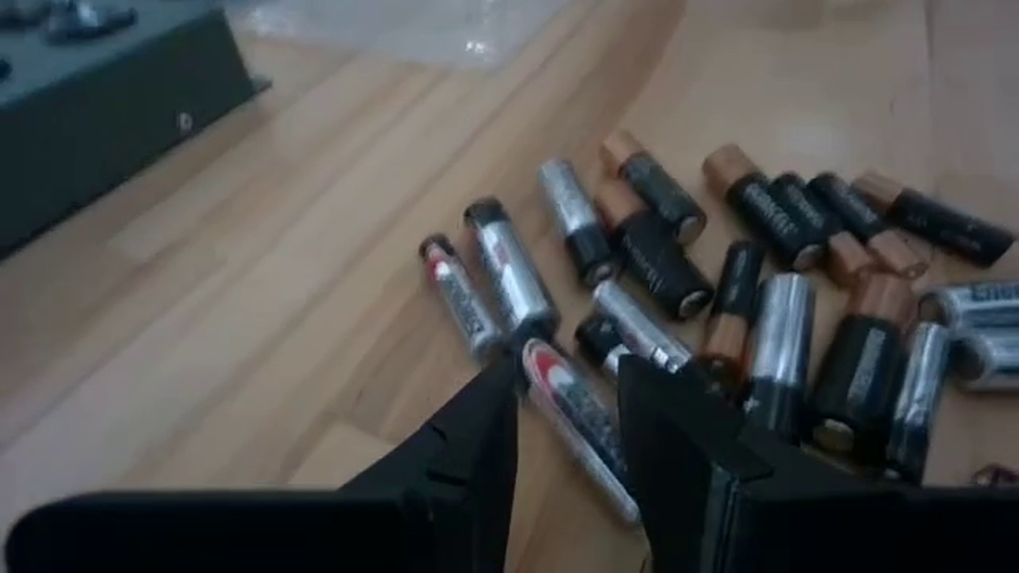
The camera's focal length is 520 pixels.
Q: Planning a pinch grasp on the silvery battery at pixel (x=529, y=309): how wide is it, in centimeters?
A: Roughly 1.2 centimeters.
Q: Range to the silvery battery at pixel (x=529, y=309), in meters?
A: 0.132 meters.
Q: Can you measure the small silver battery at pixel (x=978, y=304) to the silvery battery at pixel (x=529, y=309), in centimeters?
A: I get 10.8 centimeters.
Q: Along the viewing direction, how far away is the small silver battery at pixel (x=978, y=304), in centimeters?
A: Close to 12.3 centimeters.
